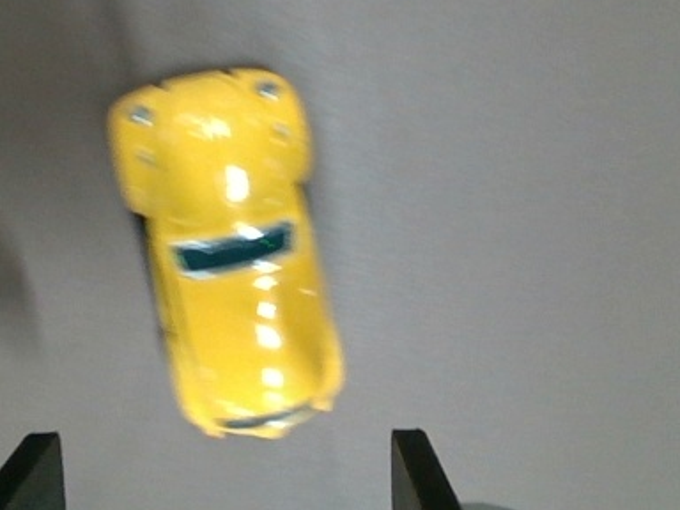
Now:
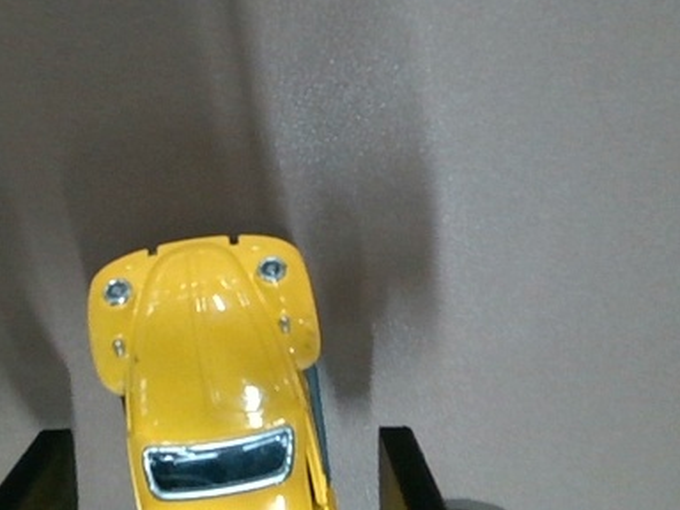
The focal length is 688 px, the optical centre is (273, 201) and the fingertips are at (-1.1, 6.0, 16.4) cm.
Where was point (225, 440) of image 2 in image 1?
[240, 232]
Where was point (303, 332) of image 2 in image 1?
[297, 140]
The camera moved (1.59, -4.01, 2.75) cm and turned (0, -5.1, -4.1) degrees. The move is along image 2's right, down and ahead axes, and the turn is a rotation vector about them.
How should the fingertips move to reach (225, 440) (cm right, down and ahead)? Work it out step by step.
Match in image 1: (240, 232)
Lens distortion: small
With the camera's turn undone = (240, 232) rotated by (0, 5.1, 4.1) degrees = (299, 232)
Shift in y = 232 − 440 = -208 px
Pixels from centre = 232 − 201 = 31 px
Depth = (focal length × move down − pixels from centre × move ahead) ÷ shift = (688 × (-4.01) − 31 × 2.75) ÷ (-208) = (-2758.88 − 85.25) ÷ (-208) = -2844.13 ÷ (-208) = 13.7 cm
Right of the camera = (x − centre x) × depth ÷ focal length = (225 − 273) × 13.7 ÷ 688 = -1.0 cm
Down from the camera = (y − centre y) × depth ÷ focal length = (440 − 201) × 13.7 ÷ 688 = 4.8 cm
From the fingertips = (right, down, depth) − fingertips = (-1.0, 4.8, 13.7) − (-1.1, 6.0, 16.4) = (0.1, -1.2, -2.7) cm
Between the fingers? maybe
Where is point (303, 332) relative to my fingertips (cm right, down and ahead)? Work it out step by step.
Match in image 1: (297, 140)
Lens distortion: small
With the camera's turn undone = (297, 140) rotated by (0, 5.1, 4.1) degrees = (363, 144)
Shift in y = 144 − 332 = -188 px
Pixels from centre = 144 − 201 = -57 px
Depth = (focal length × move down − pixels from centre × move ahead) ÷ shift = (688 × (-4.01) − (-57) × 2.75) ÷ (-188) = (-2758.88 − (-156.75)) ÷ (-188) = -2602.13 ÷ (-188) = 13.8 cm
Right of the camera = (x − centre x) × depth ÷ focal length = (303 − 273) × 13.8 ÷ 688 = 0.6 cm
Down from the camera = (y − centre y) × depth ÷ focal length = (332 − 201) × 13.8 ÷ 688 = 2.6 cm
From the fingertips = (right, down, depth) − fingertips = (0.6, 2.6, 13.8) − (-1.1, 6.0, 16.4) = (1.7, -3.4, -2.6) cm
Between the fingers? no
